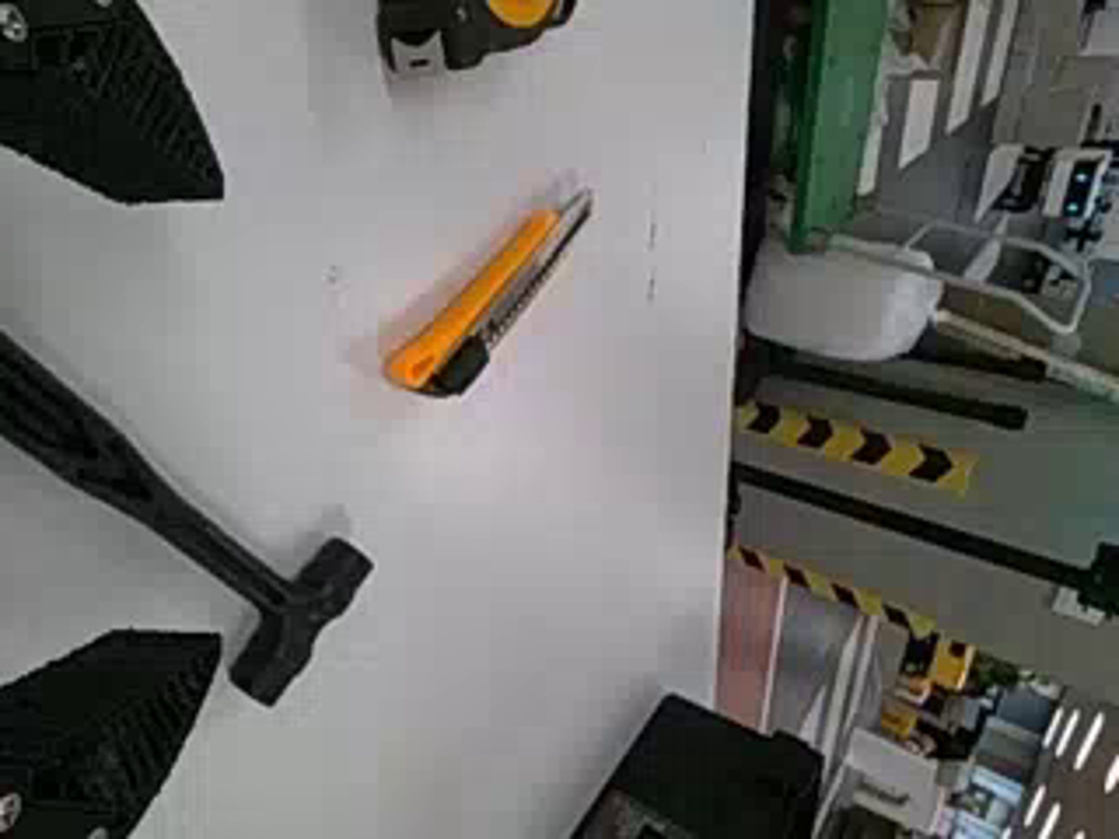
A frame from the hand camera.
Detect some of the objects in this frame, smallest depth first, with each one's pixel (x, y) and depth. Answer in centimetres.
- orange utility knife: [456, 347]; 33.7 cm
- white plastic container: [844, 305]; 233.3 cm

